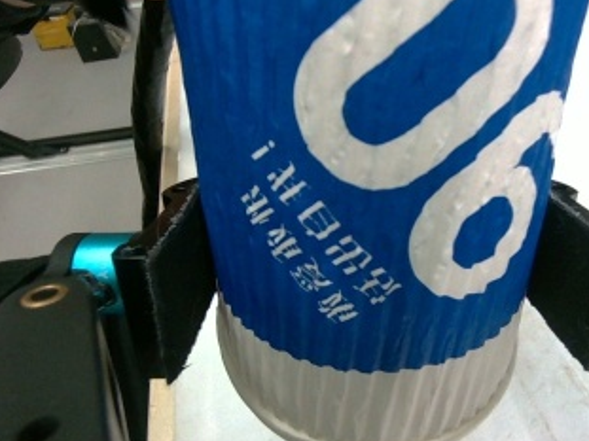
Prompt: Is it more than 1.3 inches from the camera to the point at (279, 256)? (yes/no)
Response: yes

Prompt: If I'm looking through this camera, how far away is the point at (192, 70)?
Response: 2.6 inches

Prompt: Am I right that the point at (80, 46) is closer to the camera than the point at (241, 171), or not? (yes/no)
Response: no

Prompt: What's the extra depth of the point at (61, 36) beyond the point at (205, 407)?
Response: 80.8 inches

